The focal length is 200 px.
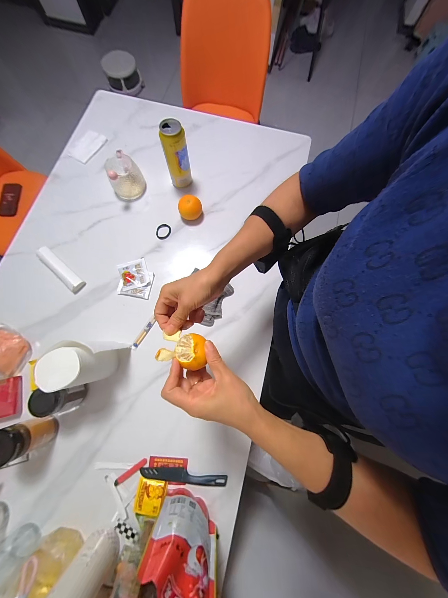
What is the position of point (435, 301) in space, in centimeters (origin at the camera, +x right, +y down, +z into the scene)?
(14.4, 0.1, 13.9)

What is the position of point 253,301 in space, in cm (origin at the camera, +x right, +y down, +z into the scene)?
(8.3, 0.6, 56.8)

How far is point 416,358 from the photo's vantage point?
5.74 inches

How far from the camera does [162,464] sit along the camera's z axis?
0.475 m

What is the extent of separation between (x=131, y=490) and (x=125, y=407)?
170 millimetres

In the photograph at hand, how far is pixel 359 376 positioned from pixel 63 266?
0.702m

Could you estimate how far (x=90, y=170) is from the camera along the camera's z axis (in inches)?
26.65

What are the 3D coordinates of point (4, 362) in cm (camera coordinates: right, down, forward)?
(-53.3, 15.5, 49.6)

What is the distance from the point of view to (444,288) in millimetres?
135

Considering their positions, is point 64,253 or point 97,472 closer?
point 97,472

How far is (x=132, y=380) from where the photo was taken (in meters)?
0.519

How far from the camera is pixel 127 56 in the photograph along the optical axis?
1625mm

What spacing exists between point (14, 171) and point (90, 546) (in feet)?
4.630

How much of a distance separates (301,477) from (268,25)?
2.378 meters

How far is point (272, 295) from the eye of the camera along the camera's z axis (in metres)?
0.565

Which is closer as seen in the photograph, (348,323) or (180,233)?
(348,323)

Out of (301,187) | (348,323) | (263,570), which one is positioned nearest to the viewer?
(348,323)

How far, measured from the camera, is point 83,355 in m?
0.391

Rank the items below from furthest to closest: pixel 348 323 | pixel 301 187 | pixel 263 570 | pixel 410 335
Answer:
pixel 263 570 > pixel 301 187 > pixel 348 323 > pixel 410 335

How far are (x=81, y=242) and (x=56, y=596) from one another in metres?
0.706

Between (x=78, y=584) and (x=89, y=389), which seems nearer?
(x=78, y=584)

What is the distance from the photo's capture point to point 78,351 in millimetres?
388

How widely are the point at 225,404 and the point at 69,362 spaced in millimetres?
324
